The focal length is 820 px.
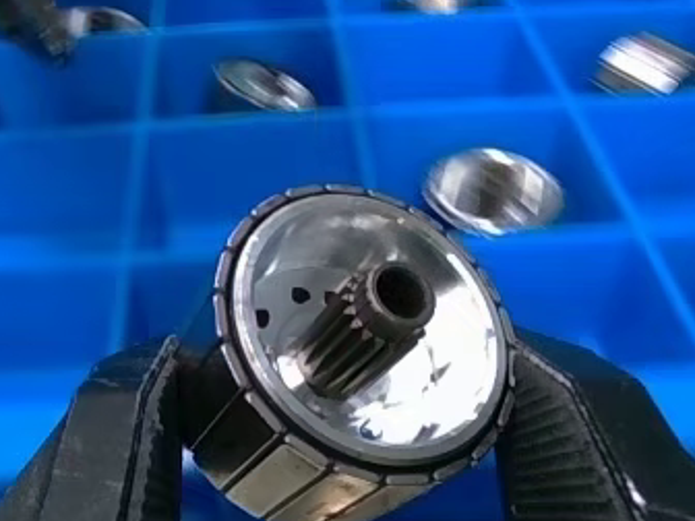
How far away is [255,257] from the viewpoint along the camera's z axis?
0.307ft

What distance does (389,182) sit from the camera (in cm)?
21.7

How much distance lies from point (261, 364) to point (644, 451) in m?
0.037

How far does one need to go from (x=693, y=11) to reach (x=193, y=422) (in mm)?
214

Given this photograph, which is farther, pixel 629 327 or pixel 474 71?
pixel 474 71

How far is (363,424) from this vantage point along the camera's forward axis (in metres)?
0.089

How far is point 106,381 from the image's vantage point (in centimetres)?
8.0

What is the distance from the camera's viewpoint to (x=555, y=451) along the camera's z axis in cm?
8.3

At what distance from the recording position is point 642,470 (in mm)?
74

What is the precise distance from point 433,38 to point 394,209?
15.0cm

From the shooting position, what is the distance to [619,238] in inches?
6.94

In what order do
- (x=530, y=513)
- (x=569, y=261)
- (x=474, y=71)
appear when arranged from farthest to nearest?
1. (x=474, y=71)
2. (x=569, y=261)
3. (x=530, y=513)

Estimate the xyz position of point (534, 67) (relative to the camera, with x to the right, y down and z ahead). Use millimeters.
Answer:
(50, -53, 231)

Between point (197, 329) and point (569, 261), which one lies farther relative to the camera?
point (569, 261)

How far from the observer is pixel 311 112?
20.4 centimetres

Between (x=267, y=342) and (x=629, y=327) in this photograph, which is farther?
(x=629, y=327)

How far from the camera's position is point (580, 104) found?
21.2 cm

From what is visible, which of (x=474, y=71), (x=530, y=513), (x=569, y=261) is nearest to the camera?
(x=530, y=513)

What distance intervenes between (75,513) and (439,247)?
0.057m

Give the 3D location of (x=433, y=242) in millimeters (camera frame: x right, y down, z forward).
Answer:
(10, -2, 104)

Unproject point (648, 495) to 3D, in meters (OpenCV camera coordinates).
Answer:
(0.025, 0.020, 0.071)
